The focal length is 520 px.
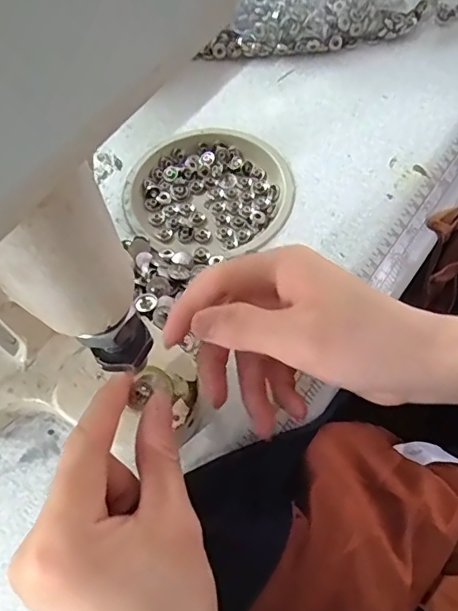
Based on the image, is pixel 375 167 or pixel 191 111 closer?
pixel 375 167

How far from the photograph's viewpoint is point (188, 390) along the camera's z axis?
28.2 centimetres

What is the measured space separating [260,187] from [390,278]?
11.7cm

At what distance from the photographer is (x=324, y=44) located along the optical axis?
0.431 m

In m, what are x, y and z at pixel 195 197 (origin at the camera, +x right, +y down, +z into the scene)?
(-0.025, -0.081, 0.395)

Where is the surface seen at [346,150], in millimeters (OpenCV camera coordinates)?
(87, -115, 389)

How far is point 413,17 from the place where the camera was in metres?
0.437

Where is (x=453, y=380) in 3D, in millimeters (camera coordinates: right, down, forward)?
(100, 33, 233)

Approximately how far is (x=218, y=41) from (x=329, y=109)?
0.114 metres

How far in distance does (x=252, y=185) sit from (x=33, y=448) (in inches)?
9.30

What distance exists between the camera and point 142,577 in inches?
7.56

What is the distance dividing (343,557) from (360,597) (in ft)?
0.091

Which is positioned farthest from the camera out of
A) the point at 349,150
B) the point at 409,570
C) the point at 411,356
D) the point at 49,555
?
the point at 349,150

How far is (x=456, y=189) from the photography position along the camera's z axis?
388 mm

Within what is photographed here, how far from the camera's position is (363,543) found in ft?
1.069

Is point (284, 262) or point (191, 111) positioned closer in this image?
point (284, 262)

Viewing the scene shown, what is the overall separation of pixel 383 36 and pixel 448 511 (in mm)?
382

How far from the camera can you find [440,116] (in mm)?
398

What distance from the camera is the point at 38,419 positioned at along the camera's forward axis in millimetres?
306

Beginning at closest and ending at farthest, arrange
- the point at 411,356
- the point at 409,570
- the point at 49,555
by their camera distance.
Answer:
the point at 49,555 → the point at 411,356 → the point at 409,570

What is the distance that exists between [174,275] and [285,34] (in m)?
0.234

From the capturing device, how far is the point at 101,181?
38.7 centimetres

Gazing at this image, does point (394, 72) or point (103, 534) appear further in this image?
point (394, 72)
